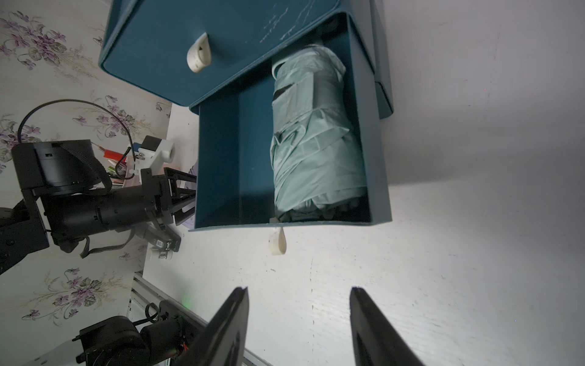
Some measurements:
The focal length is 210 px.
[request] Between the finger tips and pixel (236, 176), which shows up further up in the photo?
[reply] pixel (236, 176)
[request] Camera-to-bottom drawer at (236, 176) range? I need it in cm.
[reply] around 26.1 cm
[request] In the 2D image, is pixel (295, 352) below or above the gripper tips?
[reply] below
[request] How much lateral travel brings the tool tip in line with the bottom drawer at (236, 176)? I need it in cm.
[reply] left 7.5 cm
